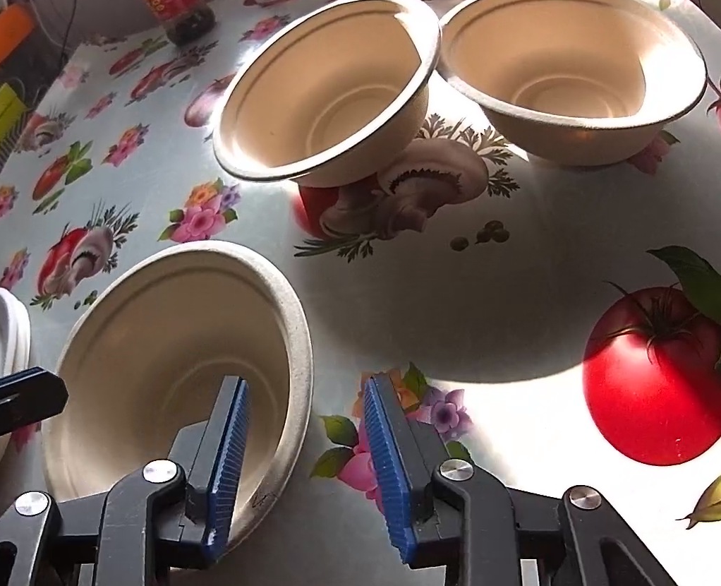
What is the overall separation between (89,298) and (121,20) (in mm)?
654

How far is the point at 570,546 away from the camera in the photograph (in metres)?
0.061

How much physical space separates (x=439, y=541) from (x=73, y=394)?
6.52 inches

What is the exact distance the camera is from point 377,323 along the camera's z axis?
17.8 centimetres

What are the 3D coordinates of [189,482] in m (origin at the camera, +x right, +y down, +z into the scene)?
(-0.031, 0.036, 0.072)

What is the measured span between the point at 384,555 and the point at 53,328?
264mm

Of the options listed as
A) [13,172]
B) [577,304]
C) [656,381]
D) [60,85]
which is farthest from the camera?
[60,85]

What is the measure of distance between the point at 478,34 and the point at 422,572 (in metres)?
0.239

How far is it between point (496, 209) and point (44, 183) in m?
0.473

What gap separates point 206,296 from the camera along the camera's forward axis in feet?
0.556

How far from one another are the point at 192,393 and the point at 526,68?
0.777 ft

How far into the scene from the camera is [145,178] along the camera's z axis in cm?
29.8

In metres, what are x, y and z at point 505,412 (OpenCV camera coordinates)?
(0.052, 0.042, 0.144)

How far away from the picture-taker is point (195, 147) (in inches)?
11.58

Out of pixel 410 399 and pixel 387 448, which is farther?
pixel 410 399

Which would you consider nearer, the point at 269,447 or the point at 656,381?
the point at 656,381

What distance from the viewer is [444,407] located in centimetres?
15.2

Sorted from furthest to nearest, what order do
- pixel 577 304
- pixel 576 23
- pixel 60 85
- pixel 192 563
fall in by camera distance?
pixel 60 85
pixel 576 23
pixel 577 304
pixel 192 563

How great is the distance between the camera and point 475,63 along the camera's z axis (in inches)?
7.46

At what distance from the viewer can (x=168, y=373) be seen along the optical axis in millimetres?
179

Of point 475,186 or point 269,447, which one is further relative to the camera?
point 475,186

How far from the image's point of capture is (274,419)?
16.5 cm

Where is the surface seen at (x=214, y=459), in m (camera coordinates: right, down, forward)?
(-0.029, 0.034, 0.079)
